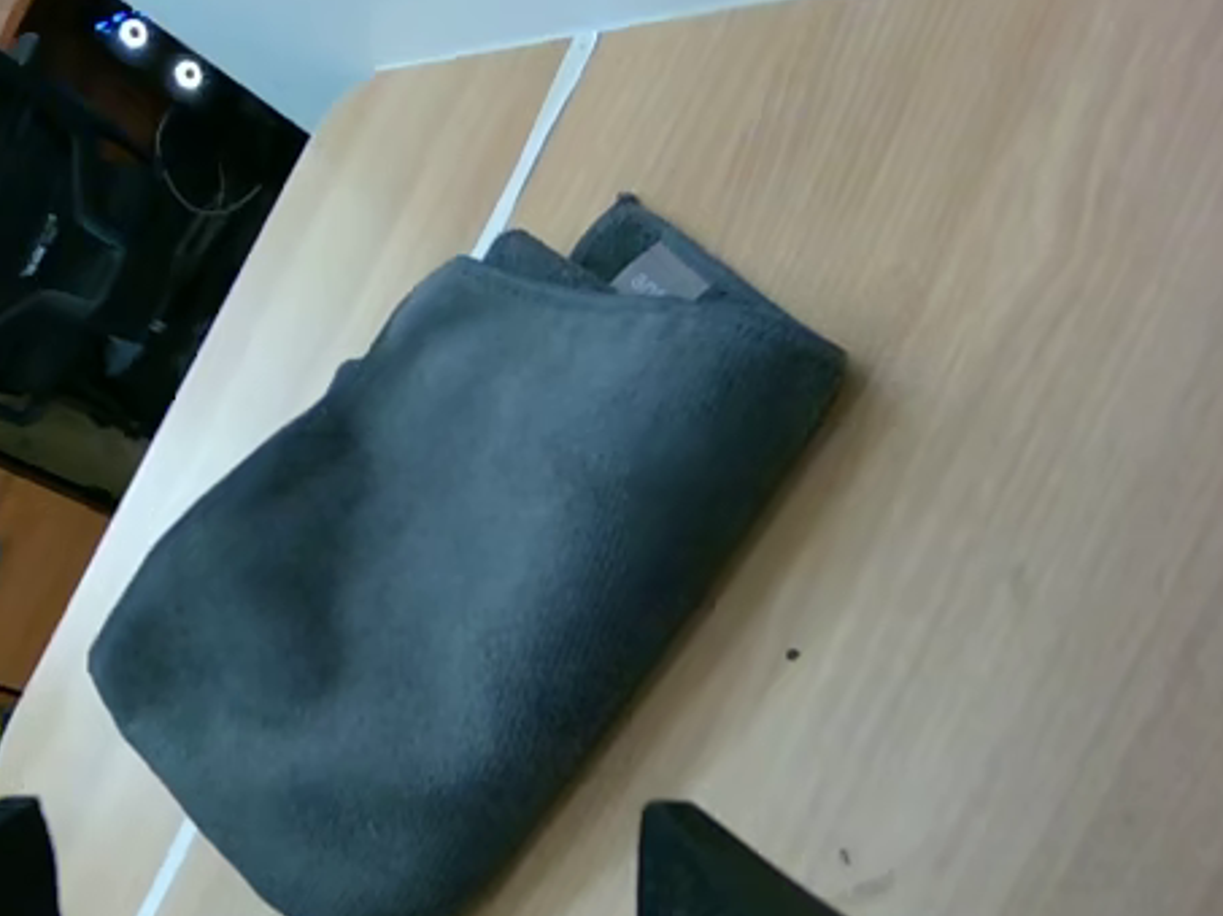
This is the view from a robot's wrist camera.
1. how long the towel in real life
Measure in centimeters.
Approx. 23.3 cm
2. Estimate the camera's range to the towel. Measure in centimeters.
Approx. 31.3 cm
